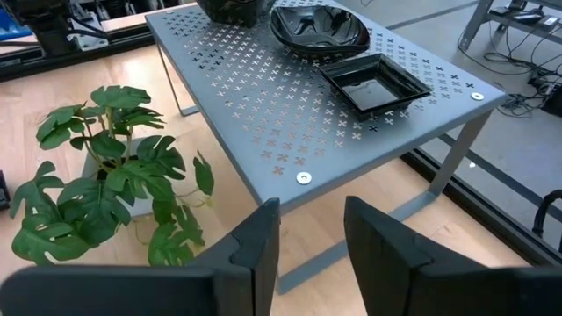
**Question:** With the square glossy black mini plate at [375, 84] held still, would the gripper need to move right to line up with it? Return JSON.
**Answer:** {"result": true}

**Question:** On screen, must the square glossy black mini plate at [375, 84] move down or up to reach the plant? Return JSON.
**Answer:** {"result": "down"}

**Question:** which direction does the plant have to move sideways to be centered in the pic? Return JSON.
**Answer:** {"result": "right"}

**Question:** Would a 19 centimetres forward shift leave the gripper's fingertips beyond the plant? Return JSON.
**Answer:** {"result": true}

